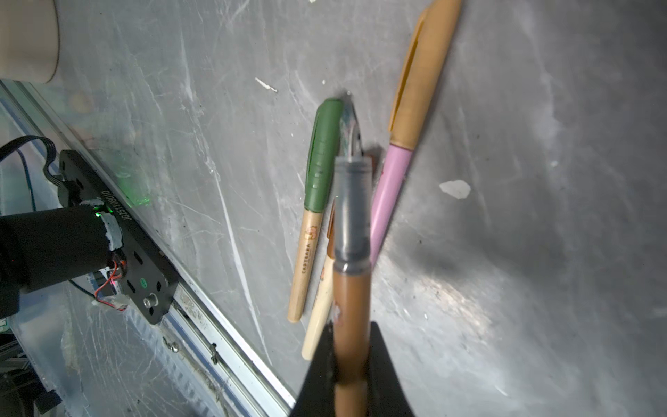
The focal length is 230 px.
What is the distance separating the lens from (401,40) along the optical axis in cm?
11.1

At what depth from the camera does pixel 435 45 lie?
0.10 metres

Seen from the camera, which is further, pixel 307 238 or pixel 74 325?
pixel 74 325

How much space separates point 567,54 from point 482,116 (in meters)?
0.03

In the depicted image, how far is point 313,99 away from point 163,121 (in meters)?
0.14

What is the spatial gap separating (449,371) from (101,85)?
14.10 inches

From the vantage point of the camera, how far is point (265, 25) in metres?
0.14

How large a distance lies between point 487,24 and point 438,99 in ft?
0.10

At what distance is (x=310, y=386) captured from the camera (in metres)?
0.06

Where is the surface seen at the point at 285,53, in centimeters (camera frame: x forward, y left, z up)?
(13.7, 3.8, 8.1)

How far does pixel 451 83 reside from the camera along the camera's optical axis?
0.11 metres

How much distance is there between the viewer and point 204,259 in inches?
7.97

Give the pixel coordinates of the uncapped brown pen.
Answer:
(352,286)

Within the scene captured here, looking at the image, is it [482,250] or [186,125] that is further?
[186,125]

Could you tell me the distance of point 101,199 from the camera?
0.23 m

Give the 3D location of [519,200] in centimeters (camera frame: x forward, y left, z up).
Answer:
(10.3, -7.5, 0.0)

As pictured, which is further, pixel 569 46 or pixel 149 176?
pixel 149 176

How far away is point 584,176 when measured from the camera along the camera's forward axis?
0.306ft
